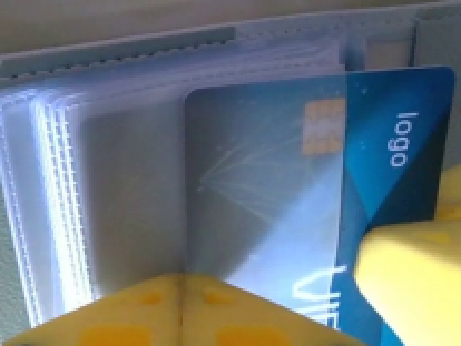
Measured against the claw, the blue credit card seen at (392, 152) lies right.
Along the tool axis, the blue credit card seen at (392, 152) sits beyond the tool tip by 1.1 cm.
